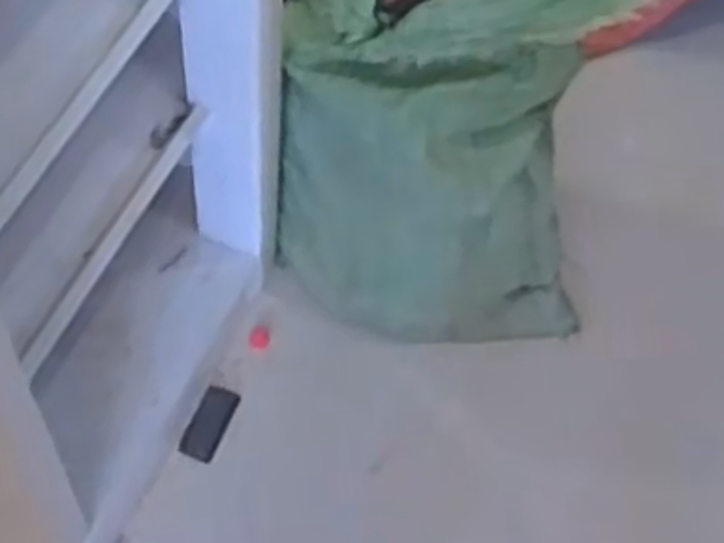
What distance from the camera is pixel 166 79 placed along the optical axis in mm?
1342

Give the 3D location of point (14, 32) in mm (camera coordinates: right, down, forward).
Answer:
(-338, -232, 1039)

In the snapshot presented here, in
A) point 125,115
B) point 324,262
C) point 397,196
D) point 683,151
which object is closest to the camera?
point 125,115

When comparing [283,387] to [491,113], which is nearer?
[491,113]

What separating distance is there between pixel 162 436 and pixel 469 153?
1.960ft

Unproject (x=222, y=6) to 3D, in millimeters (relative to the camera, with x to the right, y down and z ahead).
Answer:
(-154, -294, 1214)

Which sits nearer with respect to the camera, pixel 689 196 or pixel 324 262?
pixel 324 262

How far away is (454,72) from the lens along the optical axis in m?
1.33

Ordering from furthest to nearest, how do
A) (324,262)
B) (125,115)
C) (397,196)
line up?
(324,262), (397,196), (125,115)

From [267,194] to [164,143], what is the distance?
0.782ft

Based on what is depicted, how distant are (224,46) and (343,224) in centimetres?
38.4

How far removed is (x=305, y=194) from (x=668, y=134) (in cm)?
72.9

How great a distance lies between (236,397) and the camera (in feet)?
5.44

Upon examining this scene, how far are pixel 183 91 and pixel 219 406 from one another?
0.51 metres

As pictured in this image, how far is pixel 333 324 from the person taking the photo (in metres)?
1.69

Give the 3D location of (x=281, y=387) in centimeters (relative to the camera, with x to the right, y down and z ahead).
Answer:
(-12.4, 17.3, 167.4)

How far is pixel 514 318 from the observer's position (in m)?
1.69

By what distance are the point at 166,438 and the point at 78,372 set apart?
0.17m

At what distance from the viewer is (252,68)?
51.28 inches

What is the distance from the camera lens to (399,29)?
1.27 metres

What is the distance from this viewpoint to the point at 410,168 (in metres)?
1.44

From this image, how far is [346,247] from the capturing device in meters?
1.60

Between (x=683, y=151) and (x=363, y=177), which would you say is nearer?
(x=363, y=177)
